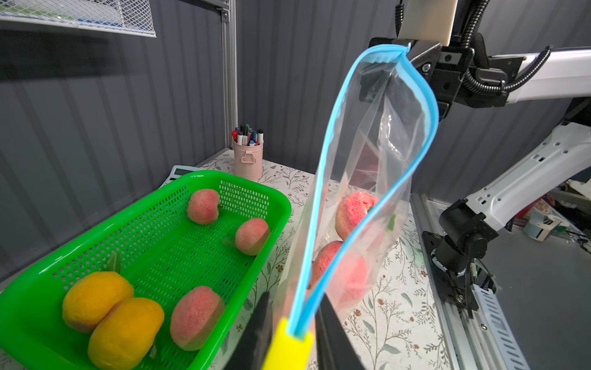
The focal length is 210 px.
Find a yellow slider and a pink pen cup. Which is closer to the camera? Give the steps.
Yellow slider: pixel (287, 349), depth ~ 6.8 cm
Pink pen cup: pixel (248, 157), depth ~ 63.0 cm
Compare the depths: 6.8 < 63.0
Closer to the camera: yellow slider
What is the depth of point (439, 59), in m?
0.195
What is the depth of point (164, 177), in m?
0.614
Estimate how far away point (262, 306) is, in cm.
8.3
